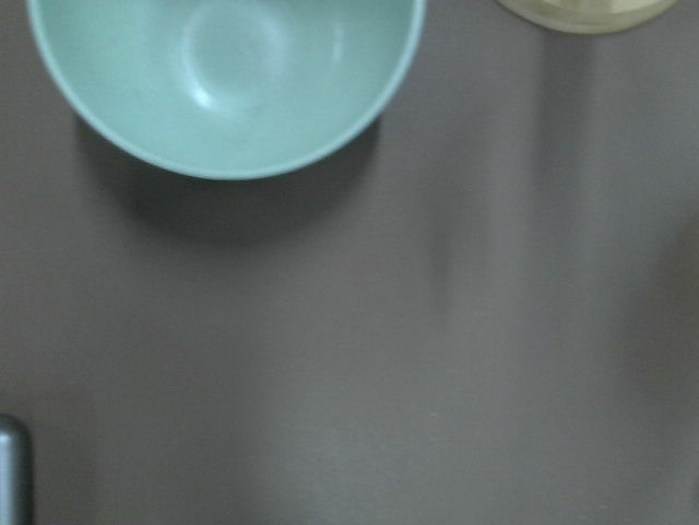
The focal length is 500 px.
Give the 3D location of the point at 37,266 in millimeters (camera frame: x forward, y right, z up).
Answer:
(223, -139, -2)

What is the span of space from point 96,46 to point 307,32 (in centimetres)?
8.5

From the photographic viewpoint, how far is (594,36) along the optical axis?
0.245m

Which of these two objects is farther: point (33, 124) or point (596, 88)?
point (596, 88)

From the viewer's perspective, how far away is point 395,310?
0.239 m

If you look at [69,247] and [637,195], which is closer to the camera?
[69,247]

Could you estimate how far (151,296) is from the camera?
22.8 centimetres

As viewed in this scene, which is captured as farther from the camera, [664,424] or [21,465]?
[664,424]

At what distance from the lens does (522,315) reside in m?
0.245

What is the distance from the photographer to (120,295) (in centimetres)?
22.7

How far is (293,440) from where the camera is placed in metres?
0.235

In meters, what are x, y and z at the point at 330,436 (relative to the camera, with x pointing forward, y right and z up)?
(0.237, -0.010, -0.083)

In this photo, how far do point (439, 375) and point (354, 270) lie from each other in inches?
2.55

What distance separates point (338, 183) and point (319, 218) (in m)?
0.018

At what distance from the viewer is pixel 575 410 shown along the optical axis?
0.248 metres

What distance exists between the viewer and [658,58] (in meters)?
0.248

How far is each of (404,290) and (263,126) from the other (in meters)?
0.098

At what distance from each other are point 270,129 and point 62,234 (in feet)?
0.340

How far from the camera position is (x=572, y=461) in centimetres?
24.9

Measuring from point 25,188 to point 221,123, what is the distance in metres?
0.091

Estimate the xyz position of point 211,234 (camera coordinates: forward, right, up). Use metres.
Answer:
(0.230, -0.063, 0.012)
